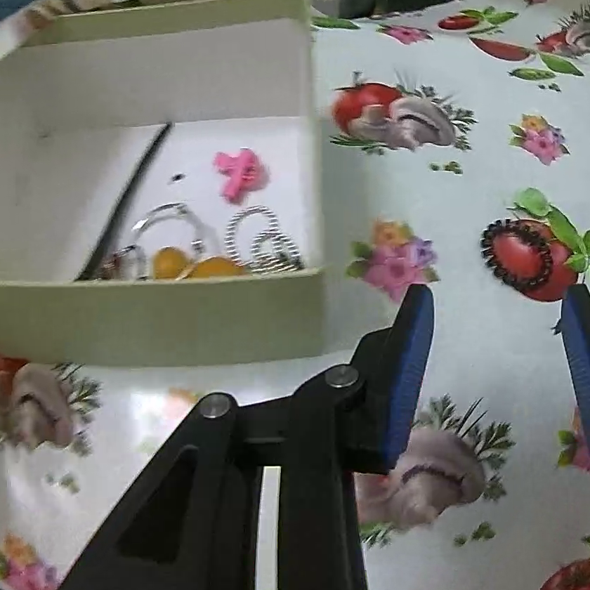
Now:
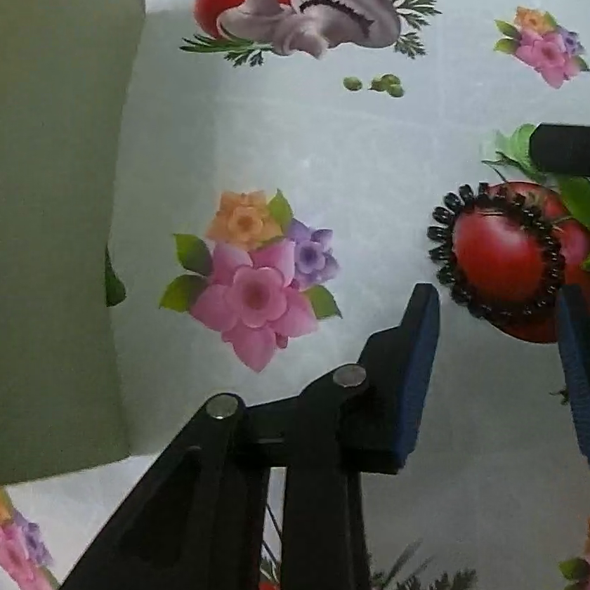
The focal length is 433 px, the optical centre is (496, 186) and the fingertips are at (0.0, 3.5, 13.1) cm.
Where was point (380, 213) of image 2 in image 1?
[457, 233]
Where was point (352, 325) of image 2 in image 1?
[446, 286]
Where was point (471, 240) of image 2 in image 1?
[503, 247]
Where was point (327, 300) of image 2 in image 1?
[432, 274]
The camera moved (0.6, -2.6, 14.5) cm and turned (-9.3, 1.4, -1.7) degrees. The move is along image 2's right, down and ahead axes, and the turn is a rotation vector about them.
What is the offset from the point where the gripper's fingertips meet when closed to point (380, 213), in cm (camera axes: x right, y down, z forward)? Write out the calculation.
Match in image 1: (457, 233)
Lens distortion: small
With the camera's turn undone = (457, 233) rotated by (9.3, -1.4, 1.7) degrees = (446, 161)
Parallax in x = 446 - 380 = 66 px
Pixels from centre = 446 - 496 = -50 px
Depth = (focal length × move right - pixels from centre × move ahead) / parallax = (433 × 0.6 - (-50) × 14.5) / 66 = (259.8 - (-725)) / 66 = 984.8 / 66 = 14.9 cm
Right of the camera = (x - centre x) × depth / focal length = (380 - 496) × 14.9 / 433 = -4.0 cm
Down from the camera = (y - centre y) × depth / focal length = (213 - 186) × 14.9 / 433 = 0.9 cm
From the fingertips = (right, down, depth) - fingertips = (-4.0, 0.9, 14.9) - (0.0, 3.5, 13.1) = (-4.0, -2.6, 1.8) cm
Would closing now pinch that exact spot? no
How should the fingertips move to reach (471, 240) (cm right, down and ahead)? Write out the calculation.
Match in image 1: (503, 247)
Lens distortion: small
With the camera's turn undone = (503, 247) rotated by (9.3, -1.4, 1.7) degrees = (492, 176)
Parallax in y = 176 - 240 = -64 px
Pixels from centre = 176 - 186 = -10 px
Depth = (focal length × move down - pixels from centre × move ahead) / parallax = (433 × (-2.6) - (-10) × 14.5) / (-64) = (-1125.8 - (-145)) / (-64) = -980.8 / (-64) = 15.3 cm
Right of the camera = (x - centre x) × depth / focal length = (471 - 496) × 15.3 / 433 = -0.9 cm
Down from the camera = (y - centre y) × depth / focal length = (240 - 186) × 15.3 / 433 = 1.9 cm
From the fingertips = (right, down, depth) - fingertips = (-0.9, 1.9, 15.3) - (0.0, 3.5, 13.1) = (-0.9, -1.6, 2.2) cm
Would closing now pinch that exact spot? no
